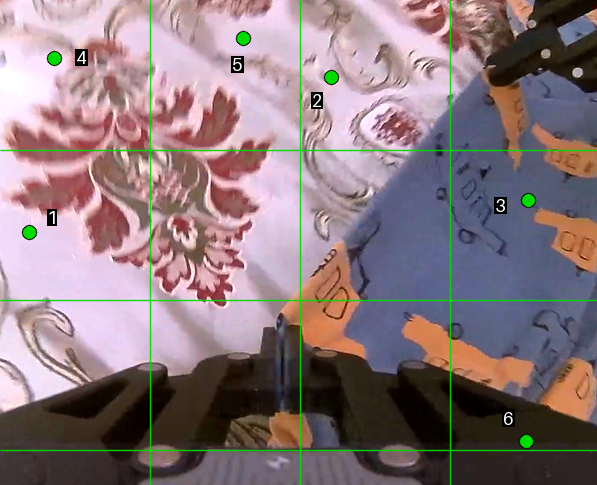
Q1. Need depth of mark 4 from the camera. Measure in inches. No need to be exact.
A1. About 9 inches.

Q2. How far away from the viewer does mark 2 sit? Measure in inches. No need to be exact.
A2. About 13 inches.

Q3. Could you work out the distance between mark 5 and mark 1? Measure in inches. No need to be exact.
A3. About 10 inches.

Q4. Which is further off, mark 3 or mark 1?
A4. Mark 3.

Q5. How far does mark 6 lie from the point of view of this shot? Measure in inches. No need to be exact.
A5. About 2 inches.

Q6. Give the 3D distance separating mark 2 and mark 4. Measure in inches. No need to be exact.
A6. About 9 inches.

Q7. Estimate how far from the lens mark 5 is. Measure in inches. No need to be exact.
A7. About 13 inches.

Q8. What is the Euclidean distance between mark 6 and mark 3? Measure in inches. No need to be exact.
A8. About 10 inches.

